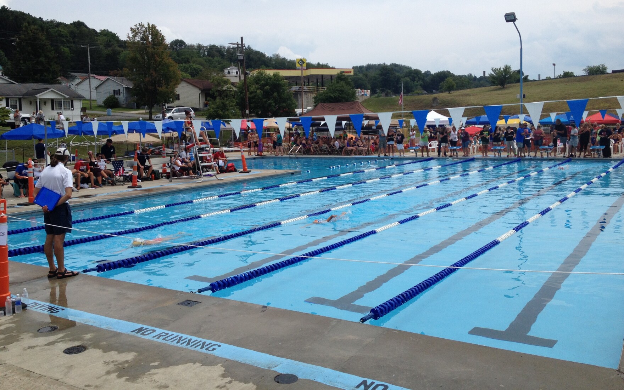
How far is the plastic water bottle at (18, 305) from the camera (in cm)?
469.5
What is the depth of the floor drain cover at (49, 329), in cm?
425.4
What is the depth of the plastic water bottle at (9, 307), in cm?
462.5
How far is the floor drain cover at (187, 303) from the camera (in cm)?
491.6
